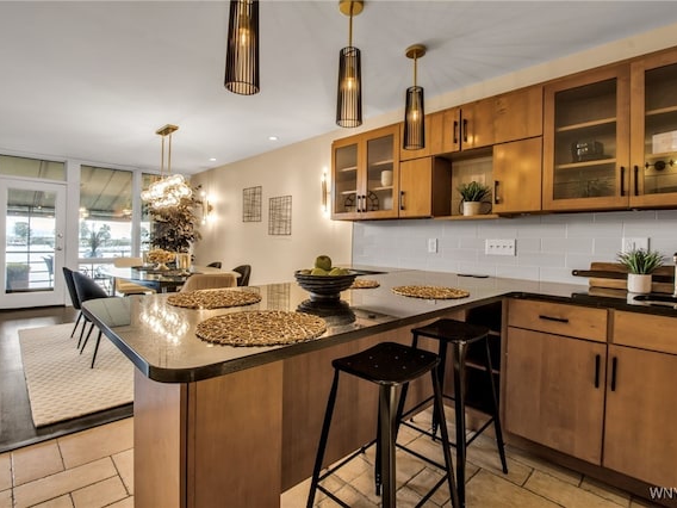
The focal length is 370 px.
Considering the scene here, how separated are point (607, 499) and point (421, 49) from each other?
262cm

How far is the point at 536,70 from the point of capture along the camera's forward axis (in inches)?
99.9

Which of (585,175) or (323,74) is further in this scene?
(323,74)

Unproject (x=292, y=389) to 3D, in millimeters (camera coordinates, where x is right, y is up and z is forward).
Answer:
(-196, -579, 1571)

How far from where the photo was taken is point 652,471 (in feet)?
5.20

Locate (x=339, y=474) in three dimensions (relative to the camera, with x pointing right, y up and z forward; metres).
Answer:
(0.00, -1.10, 1.83)

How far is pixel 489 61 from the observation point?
250 cm

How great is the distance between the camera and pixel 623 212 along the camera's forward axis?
2176 millimetres

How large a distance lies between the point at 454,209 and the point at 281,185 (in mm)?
2534

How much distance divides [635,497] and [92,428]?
114 inches

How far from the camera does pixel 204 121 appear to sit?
12.7ft

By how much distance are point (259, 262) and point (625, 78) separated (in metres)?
4.29

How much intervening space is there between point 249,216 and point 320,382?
13.3 feet

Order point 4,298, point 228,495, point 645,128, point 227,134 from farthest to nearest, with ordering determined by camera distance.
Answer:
point 4,298
point 227,134
point 645,128
point 228,495

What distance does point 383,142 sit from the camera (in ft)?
10.4

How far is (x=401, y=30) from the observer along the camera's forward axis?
85.0 inches

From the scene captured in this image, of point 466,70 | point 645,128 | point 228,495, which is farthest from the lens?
point 466,70

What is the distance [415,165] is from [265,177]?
2.75 m

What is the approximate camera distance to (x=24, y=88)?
3113 mm

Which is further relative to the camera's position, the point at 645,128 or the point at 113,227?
the point at 113,227

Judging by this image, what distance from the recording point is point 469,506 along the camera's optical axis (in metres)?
1.62

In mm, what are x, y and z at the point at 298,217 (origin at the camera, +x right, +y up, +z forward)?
(-491, 446, 4517)
